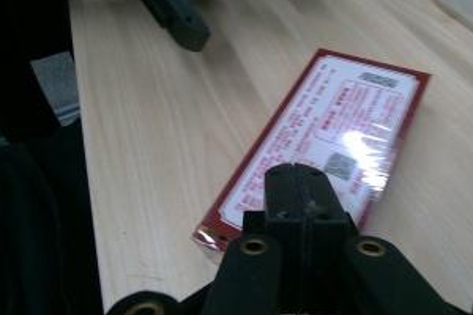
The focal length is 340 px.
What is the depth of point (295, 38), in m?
0.23
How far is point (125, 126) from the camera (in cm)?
20.8
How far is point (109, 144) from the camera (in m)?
0.20
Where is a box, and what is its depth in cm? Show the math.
Pixel: (335, 134)
Edges: (265, 129), (373, 202)
Span in pixels = sqrt((373 - 265)^2 + (202 - 129)^2) = 130 px
True span: about 5.8 cm
Depth = focal length * true span / span in pixels = 340 * 5.8 / 130 = 15.2 cm
